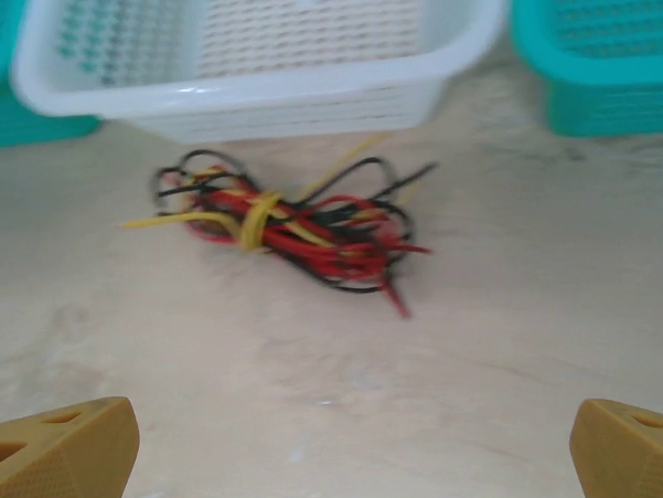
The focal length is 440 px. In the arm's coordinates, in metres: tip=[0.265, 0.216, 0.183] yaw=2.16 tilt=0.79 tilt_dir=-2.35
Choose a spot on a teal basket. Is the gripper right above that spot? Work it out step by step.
Teal basket: at (621, 63)
Where the gripper would land: (414, 406)
Offset right in the image: about 0.095 m
Offset up in the image: about 0.131 m
Image right, in the arm's axes = (cos(yaw), sin(yaw)) = (cos(2.16), sin(2.16)) = (-0.556, 0.831)
Image up, in the arm's axes = (-sin(yaw), cos(yaw)) = (-0.831, -0.556)
Move = offset right * image right + offset up * image up = 0.095 * (-0.556, 0.831) + 0.131 * (-0.831, -0.556) = (-0.162, 0.006) m
New position = tip + move = (0.265, 0.216) + (-0.162, 0.006) = (0.103, 0.222) m
Length of the move = sqrt((-0.162)^2 + 0.006^2) = 0.162 m
Lined up (within 0.02 m)? 0.162 >= 0.02, so no
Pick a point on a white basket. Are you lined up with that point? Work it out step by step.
White basket: at (194, 71)
Where the gripper would land: (414, 406)
Offset right in the image: about -0.161 m
Offset up in the image: about 0.250 m
Image right, in the arm's axes = (cos(yaw), sin(yaw)) = (cos(2.16), sin(2.16)) = (-0.556, 0.831)
Image up, in the arm's axes = (-sin(yaw), cos(yaw)) = (-0.831, -0.556)
Move = offset right * image right + offset up * image up = -0.161 * (-0.556, 0.831) + 0.250 * (-0.831, -0.556) = (-0.118, -0.273) m
New position = tip + move = (0.265, 0.216) + (-0.118, -0.273) = (0.147, -0.057) m
Length of the move = sqrt((-0.118)^2 + (-0.273)^2) = 0.297 m
Lined up (within 0.02 m)? 0.297 >= 0.02, so no
